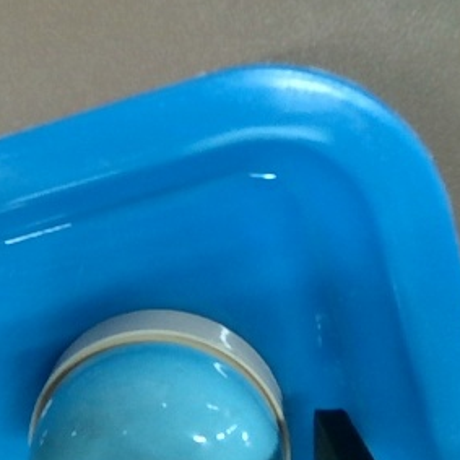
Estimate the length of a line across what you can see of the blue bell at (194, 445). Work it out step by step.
Physical span ≈ 5.8 cm
Opposite edges: (30, 445), (288, 445)
Span in pixels = 288 - 30 = 258 px
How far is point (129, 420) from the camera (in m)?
0.130
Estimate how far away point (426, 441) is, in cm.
13.1
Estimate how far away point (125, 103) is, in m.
0.121
